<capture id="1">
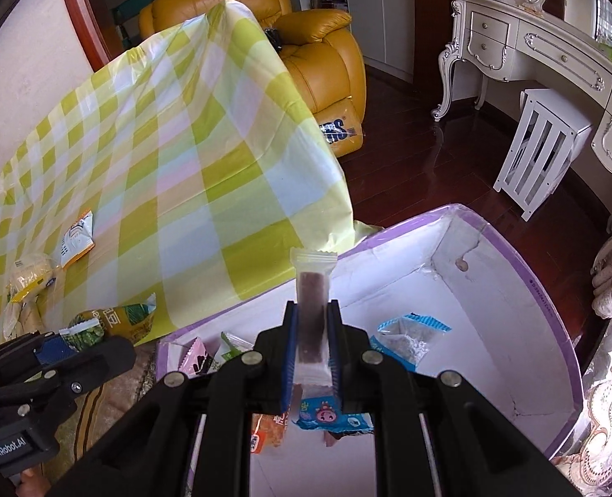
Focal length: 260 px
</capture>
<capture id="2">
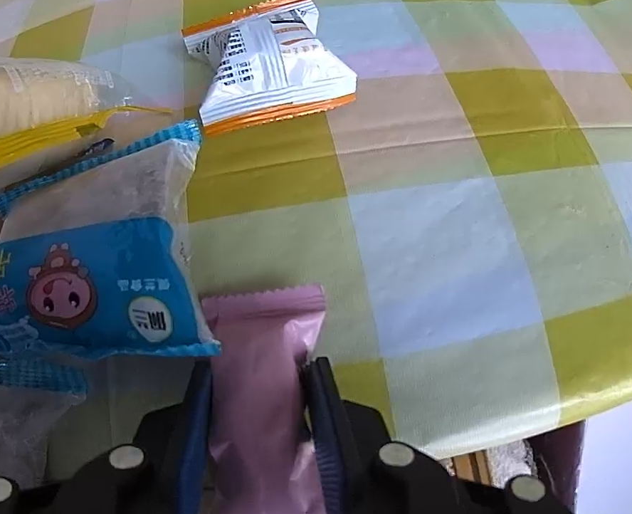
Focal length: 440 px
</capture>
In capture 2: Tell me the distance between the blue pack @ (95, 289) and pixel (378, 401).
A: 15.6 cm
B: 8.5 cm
B: 8.5 cm
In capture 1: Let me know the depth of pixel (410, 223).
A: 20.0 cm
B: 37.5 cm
A: 20.0 cm
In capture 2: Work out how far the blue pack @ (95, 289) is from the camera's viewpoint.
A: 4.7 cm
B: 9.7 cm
B: 9.7 cm
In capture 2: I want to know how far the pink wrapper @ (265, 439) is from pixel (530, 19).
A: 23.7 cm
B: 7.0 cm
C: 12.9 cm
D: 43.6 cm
A: 23.7 cm
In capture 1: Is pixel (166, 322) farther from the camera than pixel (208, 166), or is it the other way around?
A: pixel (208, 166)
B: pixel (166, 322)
A: pixel (208, 166)
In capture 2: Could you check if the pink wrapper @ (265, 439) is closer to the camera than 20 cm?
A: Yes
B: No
A: Yes
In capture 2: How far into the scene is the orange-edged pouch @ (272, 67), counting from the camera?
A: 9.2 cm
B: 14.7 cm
B: 14.7 cm
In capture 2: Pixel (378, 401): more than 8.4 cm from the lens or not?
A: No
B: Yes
B: Yes
